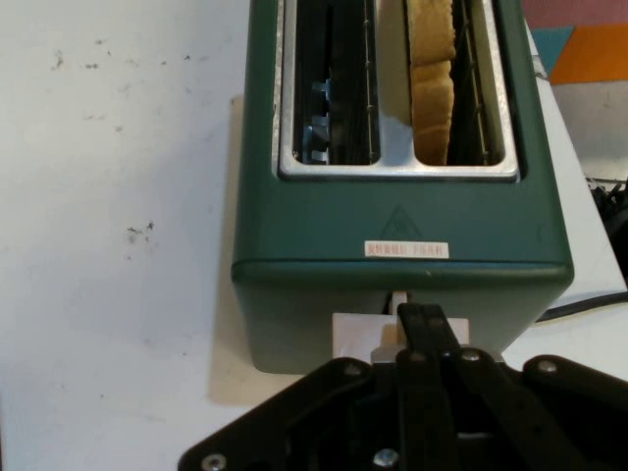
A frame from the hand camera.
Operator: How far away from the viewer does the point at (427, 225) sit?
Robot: 21.7 centimeters
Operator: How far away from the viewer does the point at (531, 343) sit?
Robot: 35.8 centimeters
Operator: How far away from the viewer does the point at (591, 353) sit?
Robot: 35.6 centimeters
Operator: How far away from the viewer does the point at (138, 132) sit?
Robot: 42.3 centimeters
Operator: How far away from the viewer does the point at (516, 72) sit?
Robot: 25.0 centimeters
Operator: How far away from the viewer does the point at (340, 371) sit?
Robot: 13.5 centimeters
